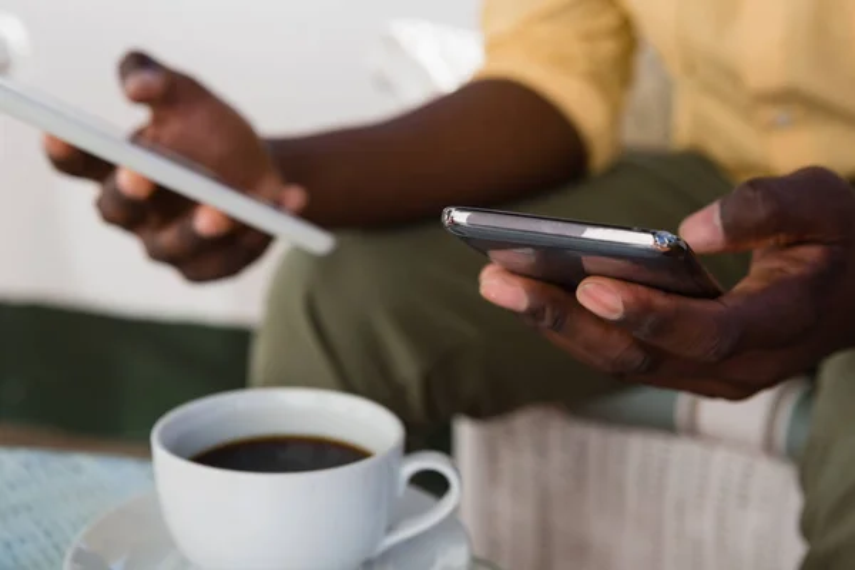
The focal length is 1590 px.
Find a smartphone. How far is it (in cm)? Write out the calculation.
Position in the image: (582, 251)
Endpoints: (445, 225), (718, 285)
Span in the image = √((718 − 445)² + (285 − 225)²) = 280 px
Actual span ≈ 9.5 cm
Distance from the camera = focal length × actual span / span in the image = 1590 × 9.5 / 280 = 53.9 cm
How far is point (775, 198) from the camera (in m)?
0.61
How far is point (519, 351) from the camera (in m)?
0.77
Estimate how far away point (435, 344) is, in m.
0.76
